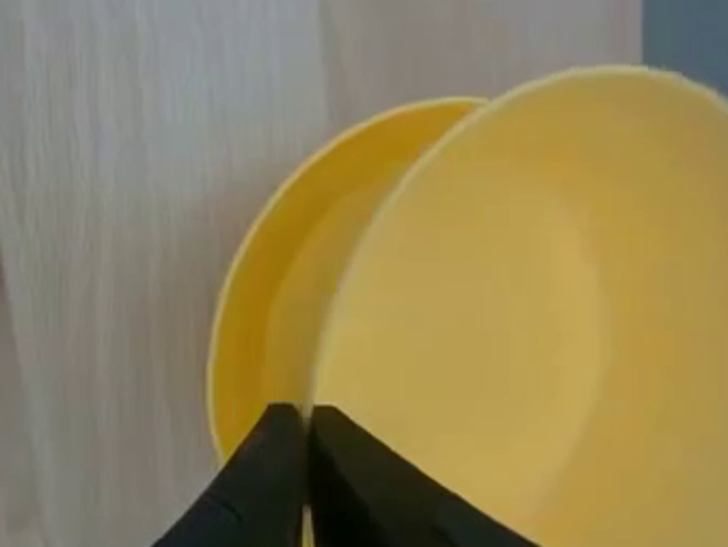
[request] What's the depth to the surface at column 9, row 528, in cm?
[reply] 29.8 centimeters
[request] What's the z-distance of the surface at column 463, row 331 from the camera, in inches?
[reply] 5.7 inches
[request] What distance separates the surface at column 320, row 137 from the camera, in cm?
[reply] 19.4 centimeters
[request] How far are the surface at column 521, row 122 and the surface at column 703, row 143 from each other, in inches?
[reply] 1.4 inches
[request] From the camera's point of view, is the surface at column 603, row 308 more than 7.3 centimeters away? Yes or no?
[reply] yes
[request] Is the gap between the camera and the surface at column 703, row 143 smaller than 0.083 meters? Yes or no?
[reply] no
